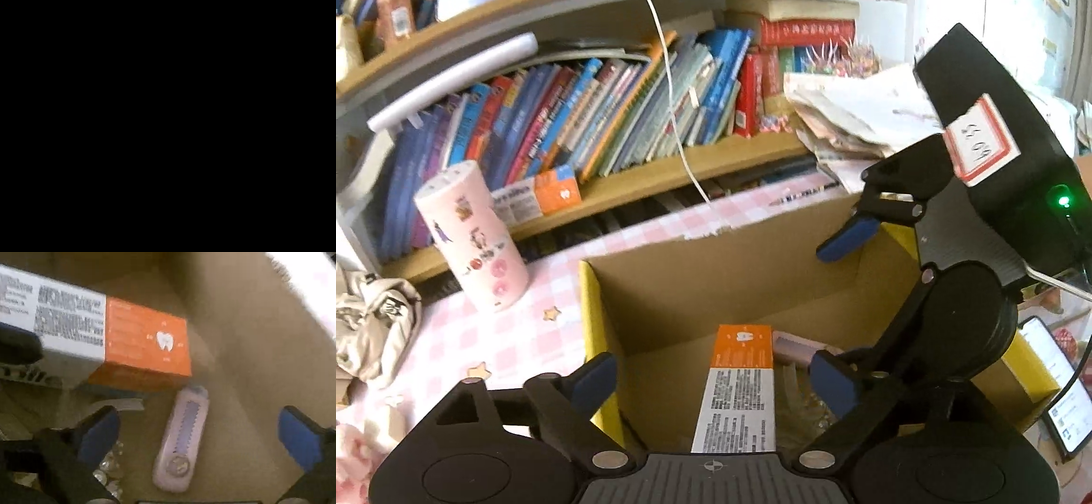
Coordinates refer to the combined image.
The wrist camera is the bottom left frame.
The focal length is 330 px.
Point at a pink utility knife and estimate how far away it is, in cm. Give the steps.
Location: (182, 439)
Opposite edges: (164, 433), (200, 443)
Size in pixels = √((200 − 164)² + (443 − 433)²) = 37 px
Real size ≈ 2.5 cm
Distance = focal length × real size / size in pixels = 330 × 2.5 / 37 = 22.3 cm
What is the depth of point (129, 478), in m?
0.198
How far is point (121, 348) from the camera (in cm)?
17.0
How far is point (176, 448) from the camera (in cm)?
20.3
